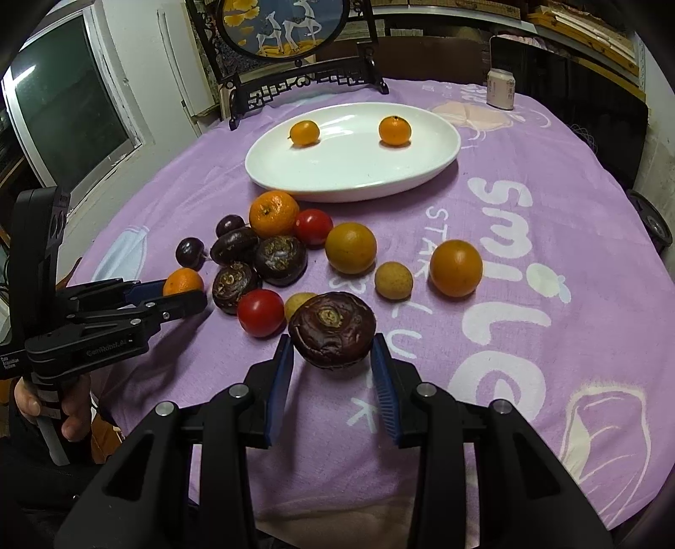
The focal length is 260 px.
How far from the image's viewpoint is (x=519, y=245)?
6.92 inches

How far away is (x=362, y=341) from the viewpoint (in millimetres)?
113

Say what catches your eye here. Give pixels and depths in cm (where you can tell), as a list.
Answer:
- small can (500, 90): 35.4 cm
- dark brown water chestnut (332, 330)

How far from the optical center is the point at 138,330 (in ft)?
0.37

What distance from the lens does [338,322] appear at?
11.5 cm

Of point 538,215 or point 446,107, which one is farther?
point 446,107

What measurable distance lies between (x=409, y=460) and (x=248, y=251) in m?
0.18

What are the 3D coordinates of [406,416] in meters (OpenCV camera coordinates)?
(0.022, 0.042, 0.068)

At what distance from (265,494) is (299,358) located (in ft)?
0.29

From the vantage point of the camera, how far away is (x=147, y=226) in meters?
0.29

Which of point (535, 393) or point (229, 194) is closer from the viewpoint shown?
point (535, 393)

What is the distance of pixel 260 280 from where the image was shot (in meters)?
0.20

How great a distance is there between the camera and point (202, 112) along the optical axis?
3.962ft

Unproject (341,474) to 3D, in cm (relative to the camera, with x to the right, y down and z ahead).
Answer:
(0.4, 10.2, 10.5)

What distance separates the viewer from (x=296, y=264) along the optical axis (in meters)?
0.19

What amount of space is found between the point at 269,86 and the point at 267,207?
1.756 feet

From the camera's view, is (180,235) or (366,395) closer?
(366,395)

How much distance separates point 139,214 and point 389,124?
402mm
